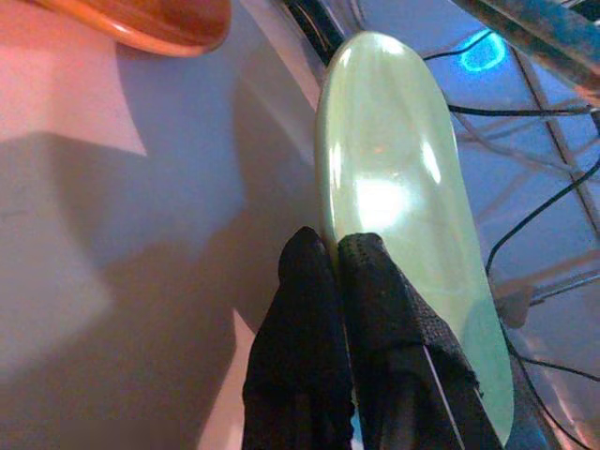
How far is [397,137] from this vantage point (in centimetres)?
17.6

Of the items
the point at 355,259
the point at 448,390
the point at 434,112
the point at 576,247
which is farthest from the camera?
the point at 576,247

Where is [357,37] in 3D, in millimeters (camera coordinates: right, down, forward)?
(20, -68, 137)

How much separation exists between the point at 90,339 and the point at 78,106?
0.057 metres

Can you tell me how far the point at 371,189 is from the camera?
15.0 cm

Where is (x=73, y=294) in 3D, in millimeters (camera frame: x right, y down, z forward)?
(-44, 13, 71)

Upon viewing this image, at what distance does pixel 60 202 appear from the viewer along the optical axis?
3.03 inches

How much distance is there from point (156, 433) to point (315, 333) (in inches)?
1.44

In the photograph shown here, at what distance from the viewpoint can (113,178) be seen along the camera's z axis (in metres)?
0.091

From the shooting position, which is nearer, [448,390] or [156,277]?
[448,390]

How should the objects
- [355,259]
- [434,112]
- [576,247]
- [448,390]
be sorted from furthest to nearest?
[576,247]
[434,112]
[355,259]
[448,390]

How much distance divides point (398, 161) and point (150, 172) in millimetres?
116

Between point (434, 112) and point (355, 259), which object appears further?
point (434, 112)

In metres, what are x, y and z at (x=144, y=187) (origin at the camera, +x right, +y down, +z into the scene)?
(-0.041, -0.009, 0.097)

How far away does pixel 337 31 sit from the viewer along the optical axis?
449mm

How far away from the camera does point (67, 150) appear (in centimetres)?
8.4

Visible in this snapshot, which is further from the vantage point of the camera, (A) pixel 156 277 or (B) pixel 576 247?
(B) pixel 576 247

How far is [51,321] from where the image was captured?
6.7 cm

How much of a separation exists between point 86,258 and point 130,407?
0.030 meters

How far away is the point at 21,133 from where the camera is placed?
77mm

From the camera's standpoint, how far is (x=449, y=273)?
198mm

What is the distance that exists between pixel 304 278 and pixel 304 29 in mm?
393

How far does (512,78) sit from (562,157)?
125mm
